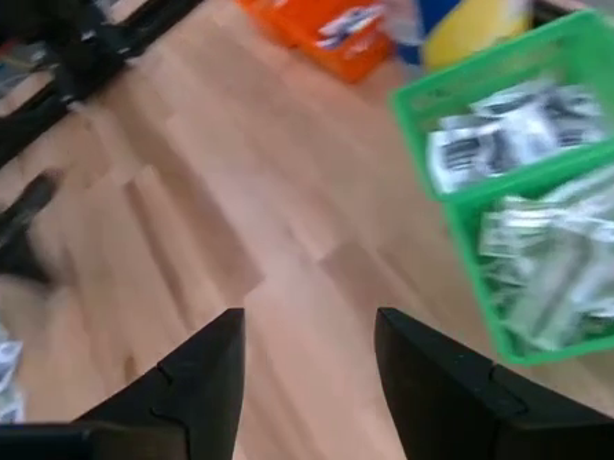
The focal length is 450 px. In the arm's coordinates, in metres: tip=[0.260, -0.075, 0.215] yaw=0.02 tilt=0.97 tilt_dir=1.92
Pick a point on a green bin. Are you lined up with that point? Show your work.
Green bin: at (563, 207)
Going straight down, the gripper lands at: (441, 440)
Gap right in the picture: about 0.100 m
Gap up in the picture: about 0.119 m
Picture right, in the arm's axes = (cos(yaw), sin(yaw)) = (cos(0.02), sin(0.02)) = (1.000, 0.020)
Picture up, in the arm's axes = (-sin(yaw), cos(yaw)) = (-0.020, 1.000)
Move = gap right * picture right + gap up * picture up = 0.100 * (1.000, 0.020) + 0.119 * (-0.020, 1.000) = (0.098, 0.121) m
Target = tip + move = (0.260, -0.075) + (0.098, 0.121) = (0.358, 0.046) m
Distance to move = sqrt(0.098^2 + 0.121^2) = 0.156 m
Lined up (within 0.02 m)? 0.156 >= 0.02, so no
